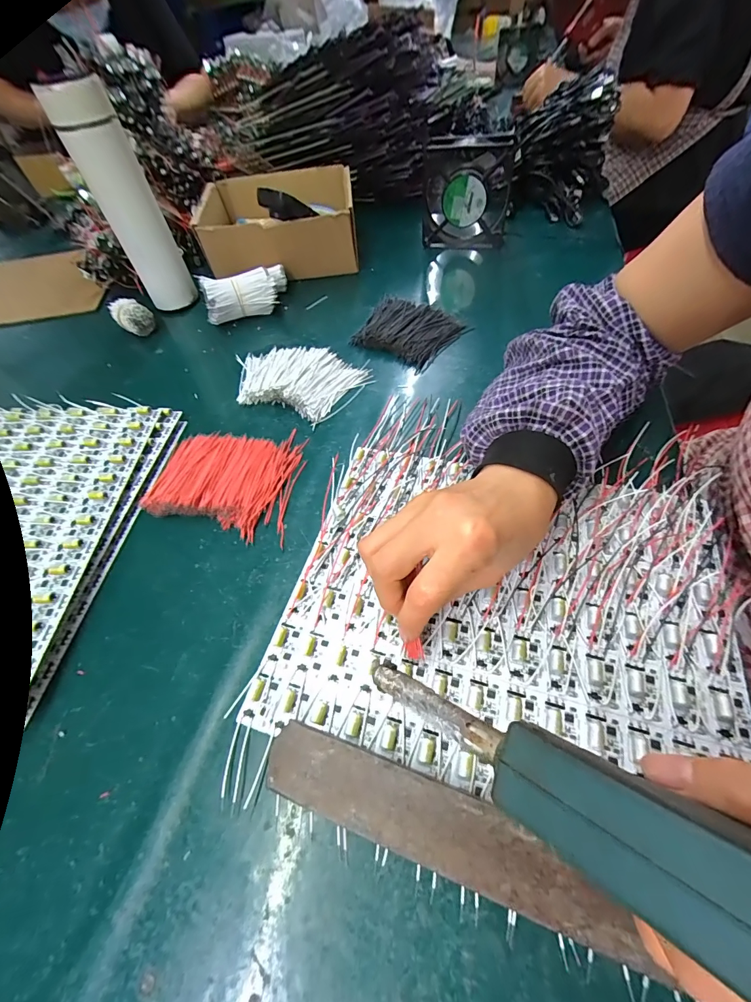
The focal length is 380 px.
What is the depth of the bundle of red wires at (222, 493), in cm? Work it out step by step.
Edges: (143, 497), (289, 497)
Physical span ≈ 13.7 cm
Apparent span = 289 - 143 = 146 px
Depth = focal length * physical span / apparent span = 380 * 13.7 / 146 = 35.7 cm
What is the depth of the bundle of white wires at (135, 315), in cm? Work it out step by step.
Edges: (110, 302), (153, 333)
Physical span ≈ 7.2 cm
Apparent span = sqrt((153 - 110)^2 + (333 - 302)^2) = 53 px
Depth = focal length * physical span / apparent span = 380 * 7.2 / 53 = 51.6 cm
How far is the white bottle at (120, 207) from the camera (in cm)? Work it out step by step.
Edges: (63, 80), (189, 304)
Physical span ≈ 33.4 cm
Apparent span = sqrt((189 - 63)^2 + (304 - 80)^2) = 257 px
Depth = focal length * physical span / apparent span = 380 * 33.4 / 257 = 49.4 cm
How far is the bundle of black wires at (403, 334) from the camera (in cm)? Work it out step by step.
Edges: (352, 343), (467, 329)
Physical span ≈ 14.2 cm
Apparent span = sqrt((467 - 352)^2 + (343 - 329)^2) = 116 px
Depth = focal length * physical span / apparent span = 380 * 14.2 / 116 = 46.5 cm
